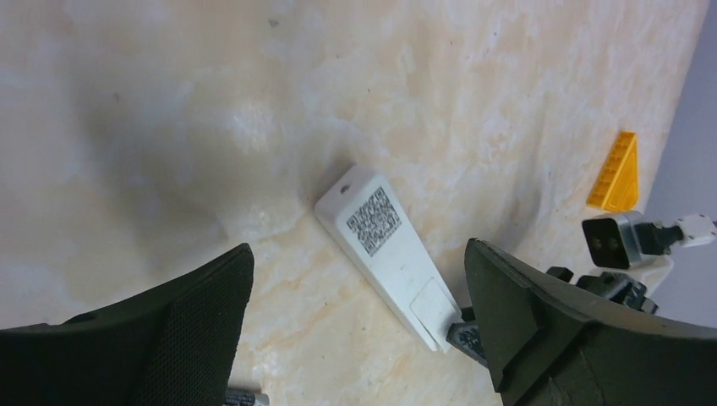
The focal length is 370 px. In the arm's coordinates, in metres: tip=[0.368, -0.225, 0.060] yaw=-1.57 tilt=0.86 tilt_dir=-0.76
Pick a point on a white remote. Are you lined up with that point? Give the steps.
White remote: pixel (359, 211)
Where the gripper would land if it went straight down: (308, 221)
Error right in the picture ≈ 0.016 m
Error up in the picture ≈ 0.008 m
Picture right, in the arm's axes = (cos(yaw), sin(yaw)) = (cos(-1.57), sin(-1.57)) = (0.001, -1.000)
Picture up, in the arm's axes = (-sin(yaw), cos(yaw)) = (1.000, 0.001)
Move = error right × picture right + error up × picture up = 0.016 × (0.001, -1.000) + 0.008 × (1.000, 0.001) = (0.008, -0.016) m
Goal = tip + move = (0.368, -0.225) + (0.008, -0.016) = (0.376, -0.241) m
Distance to move = √(0.008² + (-0.016)²) = 0.018 m
Lined up (within 0.02 m)? 0.018 < 0.02, so yes
